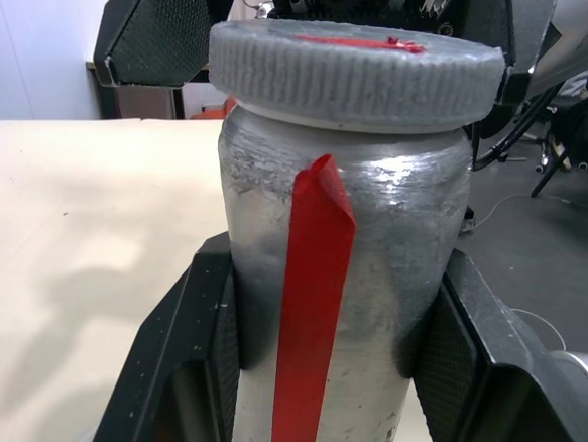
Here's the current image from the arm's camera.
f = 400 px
Point 341,396 or point 71,405: which one is nearer the camera?
point 341,396
Measure how far point 71,405 and point 355,187 are from each other.
25.7 centimetres
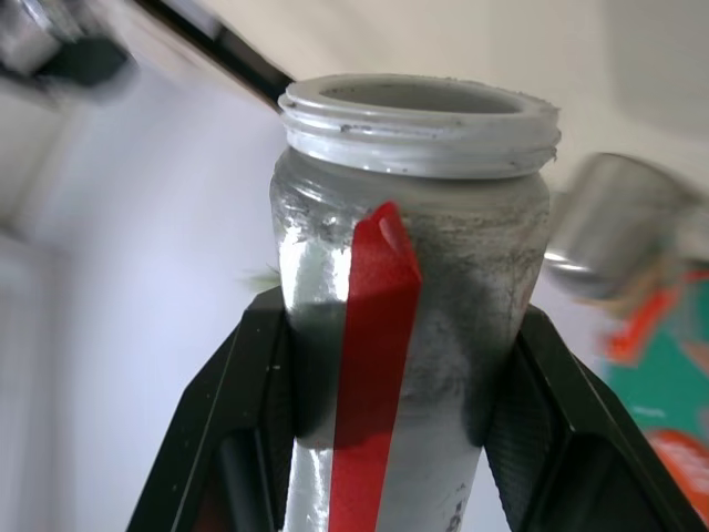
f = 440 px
Measure how far point 448,354 and point 214,360 are from each other.
3.6 centimetres
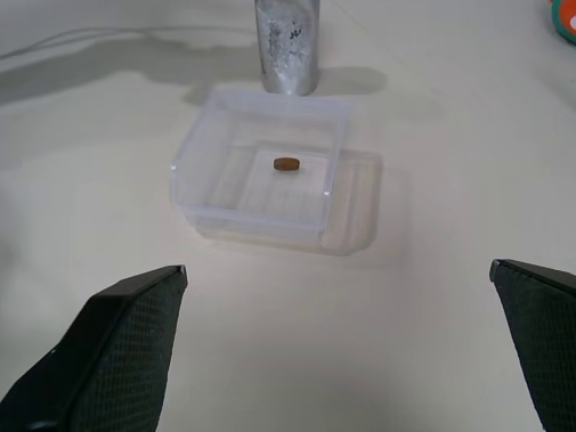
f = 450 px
Measure how far point 257,178 and point 529,300 are from each other.
27.9 centimetres
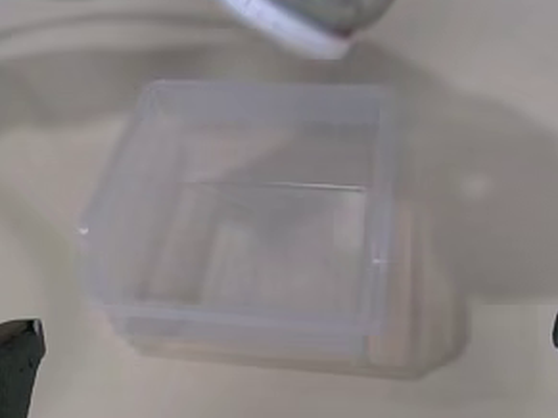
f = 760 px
Measure how far point 217,219 and point 340,413 are from each other.
10.7 centimetres
